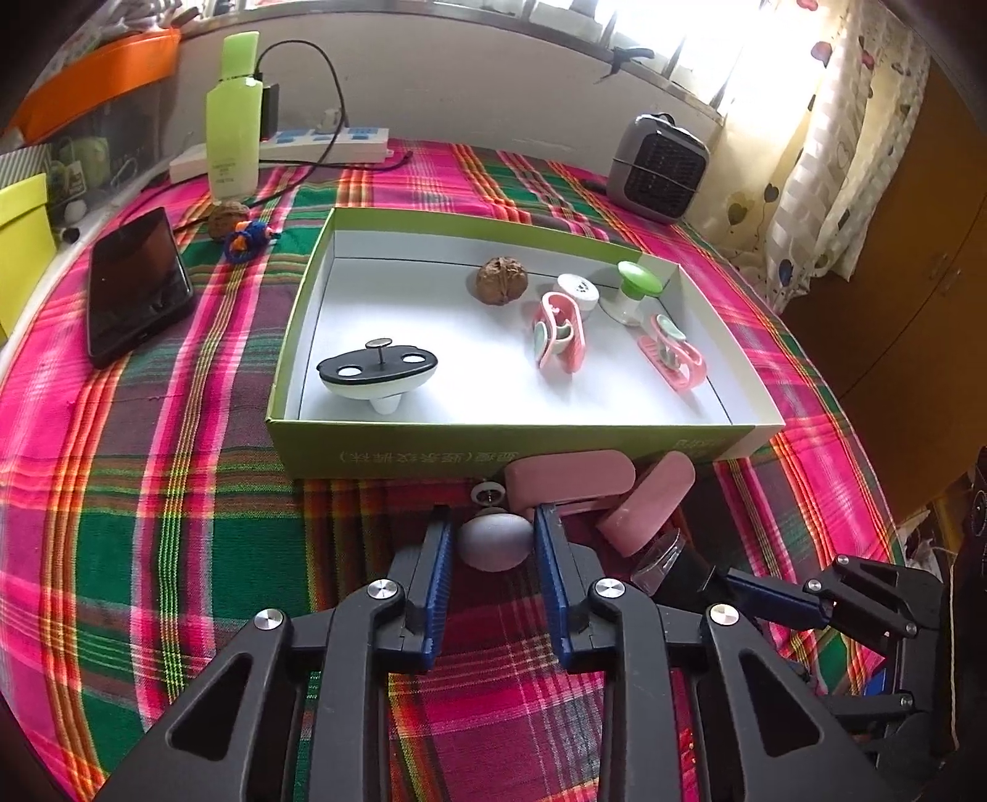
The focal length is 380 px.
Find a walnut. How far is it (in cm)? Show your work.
Location: (501, 279)
Endpoints: (474, 281), (527, 281)
Size in the image = 527 − 474 = 53 px
Physical size ≈ 2.9 cm
Distance = focal length × physical size ÷ size in the image = 380 × 2.9 ÷ 53 = 20.8 cm
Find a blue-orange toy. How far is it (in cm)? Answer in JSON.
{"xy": [247, 237], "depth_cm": 17.4}
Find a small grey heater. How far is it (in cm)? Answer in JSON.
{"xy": [656, 169], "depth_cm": 35.1}
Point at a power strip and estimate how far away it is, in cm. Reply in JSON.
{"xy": [360, 150], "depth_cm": 29.7}
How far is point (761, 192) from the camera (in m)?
0.507
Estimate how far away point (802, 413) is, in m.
0.250
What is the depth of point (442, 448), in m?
0.117
